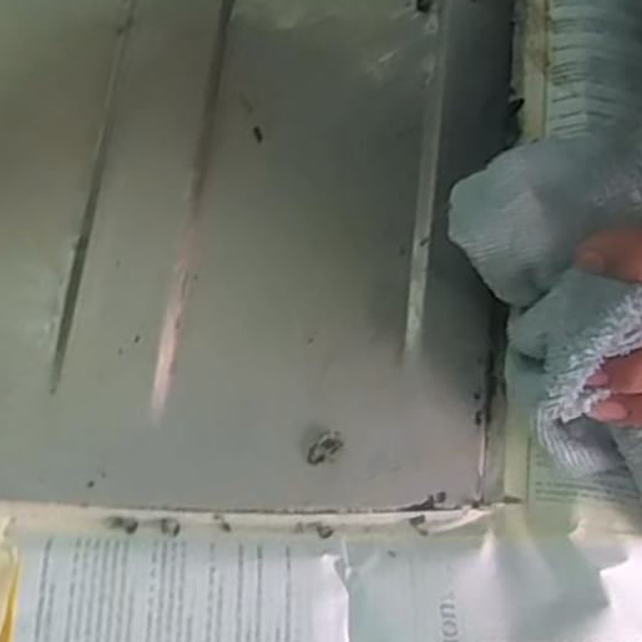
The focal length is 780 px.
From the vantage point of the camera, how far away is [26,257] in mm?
333

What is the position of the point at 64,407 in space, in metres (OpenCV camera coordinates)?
(-0.107, 0.036, 0.316)

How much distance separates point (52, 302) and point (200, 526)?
4.48 inches

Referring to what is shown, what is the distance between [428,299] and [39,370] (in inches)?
6.79

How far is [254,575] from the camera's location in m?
0.31

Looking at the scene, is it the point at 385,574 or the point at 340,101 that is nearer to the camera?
the point at 385,574

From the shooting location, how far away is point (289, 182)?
0.36 meters

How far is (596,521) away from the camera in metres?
0.34

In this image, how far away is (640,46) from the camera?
0.42 m

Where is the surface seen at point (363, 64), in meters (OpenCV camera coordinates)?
(0.019, -0.127, 0.391)

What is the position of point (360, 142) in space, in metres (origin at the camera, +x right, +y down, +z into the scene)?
(0.018, -0.085, 0.378)

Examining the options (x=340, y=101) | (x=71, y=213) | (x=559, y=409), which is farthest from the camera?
(x=340, y=101)

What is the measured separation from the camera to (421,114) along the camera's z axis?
386mm

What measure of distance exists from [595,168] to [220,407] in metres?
0.17

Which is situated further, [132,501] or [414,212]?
[414,212]

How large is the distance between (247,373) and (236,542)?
70mm

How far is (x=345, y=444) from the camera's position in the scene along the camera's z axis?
334mm

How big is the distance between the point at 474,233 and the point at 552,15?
17.6 cm

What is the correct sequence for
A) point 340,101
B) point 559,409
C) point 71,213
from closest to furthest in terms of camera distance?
point 559,409
point 71,213
point 340,101

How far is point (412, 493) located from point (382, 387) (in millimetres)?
46

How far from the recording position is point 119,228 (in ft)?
1.10

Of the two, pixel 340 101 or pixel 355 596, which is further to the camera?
pixel 340 101

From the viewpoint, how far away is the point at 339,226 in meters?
0.36
